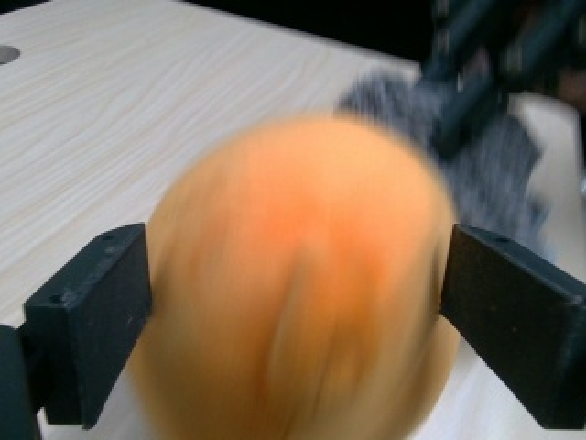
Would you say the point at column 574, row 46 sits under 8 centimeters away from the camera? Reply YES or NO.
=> NO
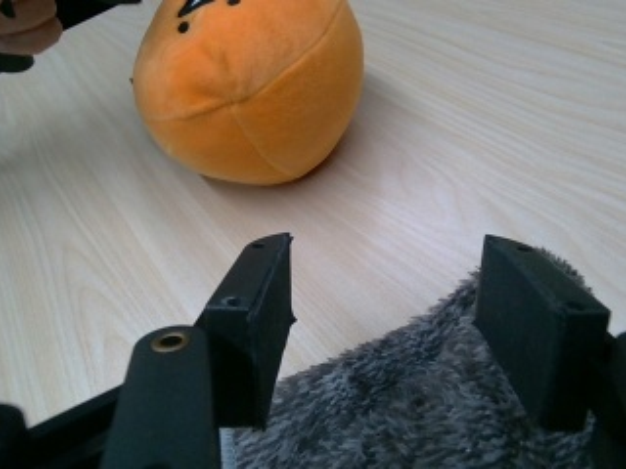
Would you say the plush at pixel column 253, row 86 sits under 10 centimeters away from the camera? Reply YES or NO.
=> NO
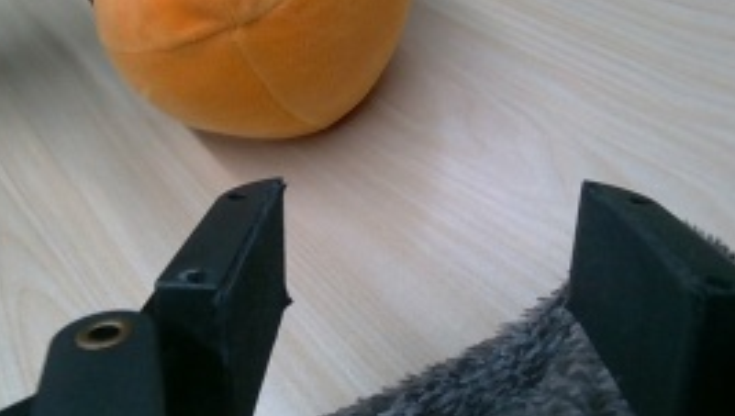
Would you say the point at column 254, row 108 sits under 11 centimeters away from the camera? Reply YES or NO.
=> NO
